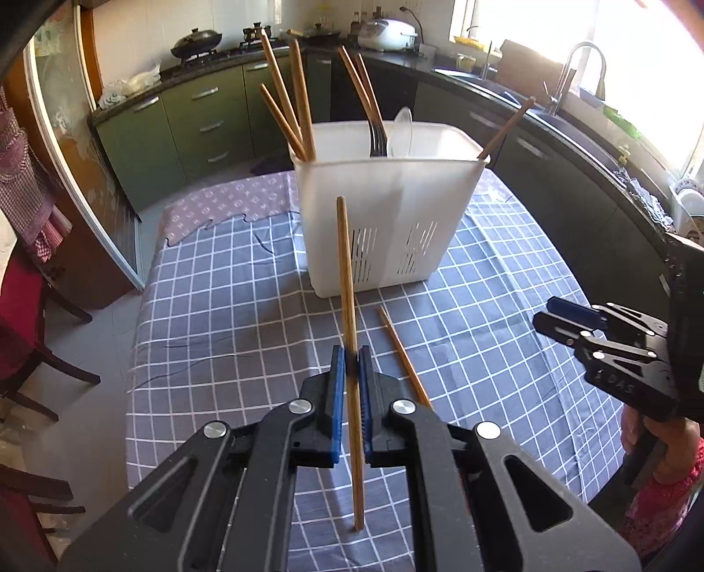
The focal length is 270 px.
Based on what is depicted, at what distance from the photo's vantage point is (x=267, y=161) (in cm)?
165.8

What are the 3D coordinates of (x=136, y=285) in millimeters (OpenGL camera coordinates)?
(-1046, 14, -1027)

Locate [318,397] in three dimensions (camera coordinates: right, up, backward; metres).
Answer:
(-0.011, -0.039, -0.090)

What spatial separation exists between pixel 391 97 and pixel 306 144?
3.616 ft

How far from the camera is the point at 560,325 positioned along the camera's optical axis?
16.0 cm

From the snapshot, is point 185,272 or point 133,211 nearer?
point 185,272

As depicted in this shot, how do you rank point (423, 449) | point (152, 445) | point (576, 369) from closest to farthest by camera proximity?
point (423, 449), point (152, 445), point (576, 369)

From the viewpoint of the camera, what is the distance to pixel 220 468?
0.178 feet

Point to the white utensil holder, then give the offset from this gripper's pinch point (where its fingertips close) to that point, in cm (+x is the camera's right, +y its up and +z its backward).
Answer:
(387, 211), offset (2.8, 9.1, -6.1)

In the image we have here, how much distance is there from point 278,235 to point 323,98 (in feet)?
4.723

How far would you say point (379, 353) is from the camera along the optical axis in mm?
250

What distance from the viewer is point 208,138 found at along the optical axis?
4.166ft

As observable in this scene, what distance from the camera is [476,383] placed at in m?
0.234

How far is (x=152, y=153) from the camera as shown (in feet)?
3.573

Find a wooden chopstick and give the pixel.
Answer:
[348, 282]

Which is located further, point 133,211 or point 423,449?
point 133,211

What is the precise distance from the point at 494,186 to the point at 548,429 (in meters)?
0.413

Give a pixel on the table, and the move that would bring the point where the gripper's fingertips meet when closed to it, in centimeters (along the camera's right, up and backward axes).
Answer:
(211, 282), offset (-15.9, 4.2, -15.5)

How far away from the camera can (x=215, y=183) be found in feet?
5.041

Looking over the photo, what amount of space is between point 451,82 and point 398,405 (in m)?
1.003
